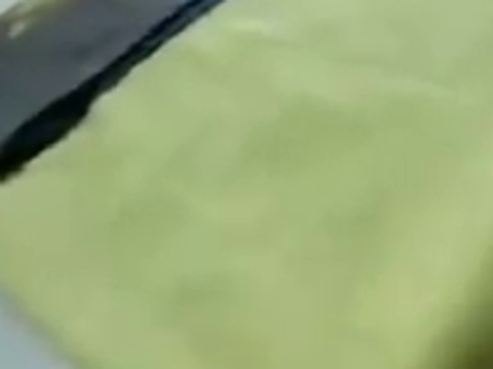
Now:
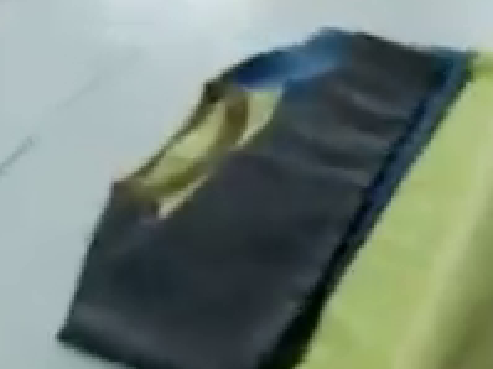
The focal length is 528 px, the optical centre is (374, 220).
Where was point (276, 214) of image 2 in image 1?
[97, 30]
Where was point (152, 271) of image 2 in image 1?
out of view
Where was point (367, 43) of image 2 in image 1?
out of view
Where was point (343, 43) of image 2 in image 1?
out of view
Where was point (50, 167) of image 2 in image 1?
out of view
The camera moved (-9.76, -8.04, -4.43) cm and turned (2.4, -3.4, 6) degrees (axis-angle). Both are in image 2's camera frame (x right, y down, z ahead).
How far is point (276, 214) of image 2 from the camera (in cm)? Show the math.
In image 1: (97, 30)
Lens distortion: too large to triangulate
Depth ≈ 32.7 cm
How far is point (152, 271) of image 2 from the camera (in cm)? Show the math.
In image 1: out of view, so can't triangulate
Depth ≈ 30.9 cm
